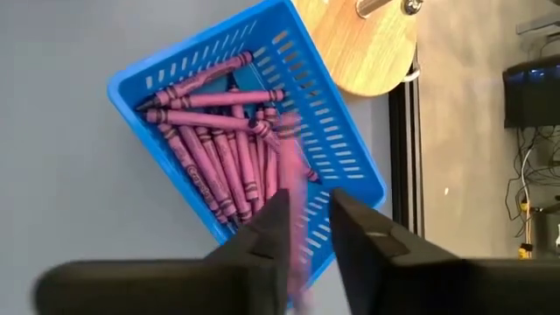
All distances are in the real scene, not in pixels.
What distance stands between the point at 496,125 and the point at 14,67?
8.619ft

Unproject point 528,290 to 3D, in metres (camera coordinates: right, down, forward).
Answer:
(0.032, 0.017, 0.036)

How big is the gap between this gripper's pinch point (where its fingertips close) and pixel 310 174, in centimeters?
12.5

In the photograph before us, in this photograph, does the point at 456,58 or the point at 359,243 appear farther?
the point at 456,58

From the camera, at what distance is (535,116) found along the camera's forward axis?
2046 millimetres

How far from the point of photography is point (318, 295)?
0.24 m

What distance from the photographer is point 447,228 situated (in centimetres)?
178.1

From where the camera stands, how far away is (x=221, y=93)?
0.607 ft

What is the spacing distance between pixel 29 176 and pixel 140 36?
0.10 meters

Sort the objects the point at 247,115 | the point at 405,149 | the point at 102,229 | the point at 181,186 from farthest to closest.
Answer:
the point at 405,149 > the point at 247,115 > the point at 102,229 > the point at 181,186

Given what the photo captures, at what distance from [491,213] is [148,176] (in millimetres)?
2503

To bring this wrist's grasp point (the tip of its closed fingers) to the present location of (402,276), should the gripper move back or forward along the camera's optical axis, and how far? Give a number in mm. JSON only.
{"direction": "back", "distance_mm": 54}

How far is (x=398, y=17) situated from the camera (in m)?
0.25

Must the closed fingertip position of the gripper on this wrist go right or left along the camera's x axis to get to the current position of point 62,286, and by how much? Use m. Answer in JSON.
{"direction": "left", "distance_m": 0.038}

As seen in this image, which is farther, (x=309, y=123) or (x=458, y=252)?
(x=458, y=252)

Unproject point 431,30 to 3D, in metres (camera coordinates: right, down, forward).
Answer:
(0.939, -0.781, 1.737)

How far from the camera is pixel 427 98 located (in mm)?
1692

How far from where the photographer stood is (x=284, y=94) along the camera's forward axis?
207mm

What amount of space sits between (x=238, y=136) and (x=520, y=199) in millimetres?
2875

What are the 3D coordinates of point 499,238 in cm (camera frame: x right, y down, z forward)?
(163.9, 61.1, 209.8)

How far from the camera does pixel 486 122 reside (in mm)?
2026

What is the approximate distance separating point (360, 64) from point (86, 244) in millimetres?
224

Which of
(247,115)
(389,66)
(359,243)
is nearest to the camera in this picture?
(359,243)

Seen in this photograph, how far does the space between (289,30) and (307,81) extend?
0.112 feet

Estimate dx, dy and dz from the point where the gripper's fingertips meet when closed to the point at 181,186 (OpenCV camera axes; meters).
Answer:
(-0.057, -0.004, 0.025)

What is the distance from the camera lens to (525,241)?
229.6 centimetres

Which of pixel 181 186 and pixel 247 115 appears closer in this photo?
pixel 181 186
